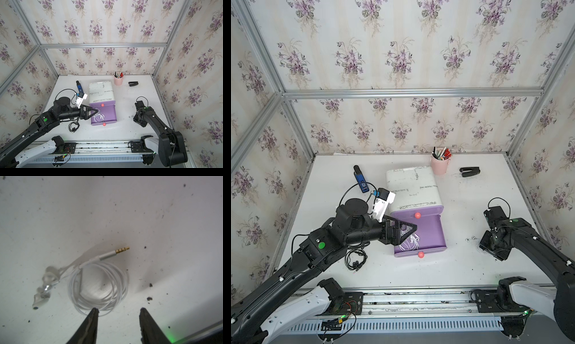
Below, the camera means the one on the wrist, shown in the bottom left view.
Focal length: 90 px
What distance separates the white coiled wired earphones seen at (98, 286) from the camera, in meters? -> 0.112m
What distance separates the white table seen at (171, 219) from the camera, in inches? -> 3.3in
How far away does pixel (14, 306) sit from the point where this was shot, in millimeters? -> 129mm
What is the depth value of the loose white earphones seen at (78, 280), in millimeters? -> 110mm
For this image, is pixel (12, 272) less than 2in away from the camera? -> No
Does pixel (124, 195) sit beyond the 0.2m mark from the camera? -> No
